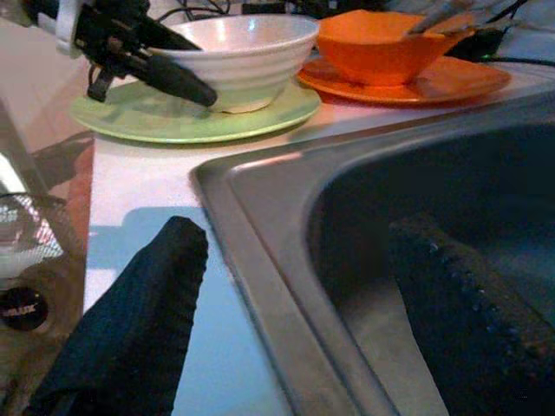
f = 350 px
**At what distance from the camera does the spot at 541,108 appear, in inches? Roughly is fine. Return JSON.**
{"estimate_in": 13}

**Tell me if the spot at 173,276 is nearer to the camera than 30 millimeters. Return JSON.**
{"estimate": false}

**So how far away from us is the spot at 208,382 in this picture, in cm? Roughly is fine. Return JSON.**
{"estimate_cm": 13}

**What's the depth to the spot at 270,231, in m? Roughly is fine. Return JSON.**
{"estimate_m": 0.20}

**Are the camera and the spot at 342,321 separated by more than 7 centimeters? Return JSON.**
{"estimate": true}

